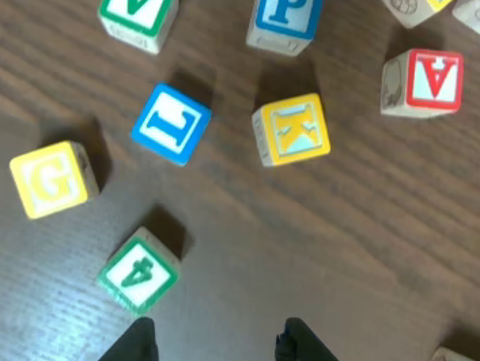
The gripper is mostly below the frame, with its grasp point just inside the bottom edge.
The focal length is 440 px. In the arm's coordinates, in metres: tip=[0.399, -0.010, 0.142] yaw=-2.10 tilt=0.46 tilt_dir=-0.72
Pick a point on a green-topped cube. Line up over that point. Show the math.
Green-topped cube: at (139, 274)
Going straight down, the gripper lands at: (185, 244)
Error right in the picture ≈ -0.023 m
Error up in the picture ≈ -0.010 m
Picture right, in the arm's axes = (cos(yaw), sin(yaw)) = (cos(-2.10), sin(-2.10)) = (-0.505, -0.863)
Picture up, in the arm's axes = (-sin(yaw), cos(yaw)) = (0.863, -0.505)
Move = error right × picture right + error up × picture up = -0.023 × (-0.505, -0.863) + (-0.010) × (0.863, -0.505) = (0.003, 0.025) m
New position = tip + move = (0.399, -0.010) + (0.003, 0.025) = (0.402, 0.015) m
Length of the move = √(0.003² + 0.025²) = 0.025 m
Lined up before moving (within 0.02 m)? 0.025 ≥ 0.02, so no
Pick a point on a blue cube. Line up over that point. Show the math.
Blue cube: at (173, 120)
Going straight down, the gripper lands at: (185, 244)
Error right in the picture ≈ -0.007 m
Error up in the picture ≈ 0.064 m
Picture right, in the arm's axes = (cos(yaw), sin(yaw)) = (cos(-2.10), sin(-2.10)) = (-0.505, -0.863)
Picture up, in the arm's axes = (-sin(yaw), cos(yaw)) = (0.863, -0.505)
Move = error right × picture right + error up × picture up = -0.007 × (-0.505, -0.863) + 0.064 × (0.863, -0.505) = (0.059, -0.026) m
New position = tip + move = (0.399, -0.010) + (0.059, -0.026) = (0.458, -0.036) m
Length of the move = √(0.059² + (-0.026)²) = 0.064 m
Lined up before moving (within 0.02 m)? 0.064 ≥ 0.02, so no
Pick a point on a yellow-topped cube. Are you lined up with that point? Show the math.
Yellow-topped cube: at (52, 172)
Going straight down, the gripper lands at: (185, 244)
Error right in the picture ≈ -0.064 m
Error up in the picture ≈ 0.039 m
Picture right, in the arm's axes = (cos(yaw), sin(yaw)) = (cos(-2.10), sin(-2.10)) = (-0.505, -0.863)
Picture up, in the arm's axes = (-sin(yaw), cos(yaw)) = (0.863, -0.505)
Move = error right × picture right + error up × picture up = -0.064 × (-0.505, -0.863) + 0.039 × (0.863, -0.505) = (0.066, 0.036) m
New position = tip + move = (0.399, -0.010) + (0.066, 0.036) = (0.465, 0.026) m
Length of the move = √(0.066² + 0.036²) = 0.075 m
Lined up (within 0.02 m)? 0.075 ≥ 0.02, so no
